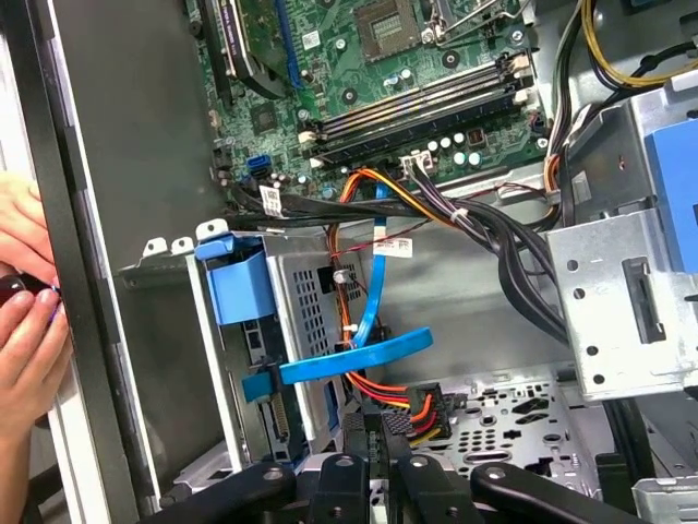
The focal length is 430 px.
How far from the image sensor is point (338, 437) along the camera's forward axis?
22.9 centimetres

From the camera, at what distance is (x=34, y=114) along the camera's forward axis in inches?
8.20

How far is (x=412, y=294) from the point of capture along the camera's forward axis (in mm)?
331

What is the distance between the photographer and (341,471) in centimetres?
10.8

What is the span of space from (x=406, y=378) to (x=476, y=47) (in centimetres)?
24.3

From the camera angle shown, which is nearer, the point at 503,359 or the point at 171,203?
the point at 171,203

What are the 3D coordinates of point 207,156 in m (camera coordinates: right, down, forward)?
(-0.110, -0.088, 0.344)

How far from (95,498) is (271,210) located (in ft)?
1.300

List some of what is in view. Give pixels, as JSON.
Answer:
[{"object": "blue cable", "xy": [364, 326]}, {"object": "power connector", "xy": [420, 407]}]

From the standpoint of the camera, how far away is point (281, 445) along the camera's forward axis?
0.200 m

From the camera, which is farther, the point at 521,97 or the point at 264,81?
the point at 264,81

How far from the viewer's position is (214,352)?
0.676ft

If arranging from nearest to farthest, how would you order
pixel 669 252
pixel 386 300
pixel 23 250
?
pixel 669 252, pixel 386 300, pixel 23 250

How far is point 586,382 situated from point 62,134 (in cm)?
25.2

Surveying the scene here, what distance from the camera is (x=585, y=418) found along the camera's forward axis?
21.6 centimetres

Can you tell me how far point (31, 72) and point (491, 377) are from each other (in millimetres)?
330

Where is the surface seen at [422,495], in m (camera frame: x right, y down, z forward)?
(0.017, 0.050, 0.094)

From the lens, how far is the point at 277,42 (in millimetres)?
309
